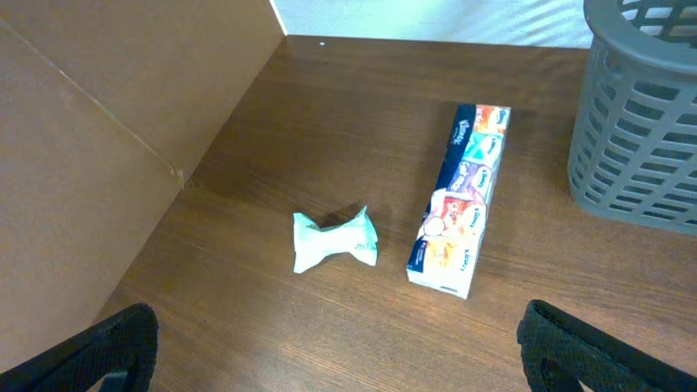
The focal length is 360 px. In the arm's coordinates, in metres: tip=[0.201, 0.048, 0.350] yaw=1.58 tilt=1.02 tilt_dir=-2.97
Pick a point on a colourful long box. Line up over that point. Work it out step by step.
Colourful long box: pixel (453, 223)
Going straight down, the gripper lands at: (428, 388)
Gap right in the picture ~ 0.051 m
Gap up in the picture ~ 0.173 m
Picture right, in the arm's axes = (cos(yaw), sin(yaw)) = (cos(1.58), sin(1.58)) = (-0.009, 1.000)
Picture up, in the arm's axes = (-sin(yaw), cos(yaw)) = (-1.000, -0.009)
Move = gap right * picture right + gap up * picture up = 0.051 * (-0.009, 1.000) + 0.173 * (-1.000, -0.009) = (-0.173, 0.049) m
Goal = tip + move = (0.201, 0.048) + (-0.173, 0.049) = (0.028, 0.097) m
Distance to move = sqrt((-0.173)**2 + 0.049**2) = 0.180 m
Already lined up (within 0.02 m)? 0.180 >= 0.02, so no
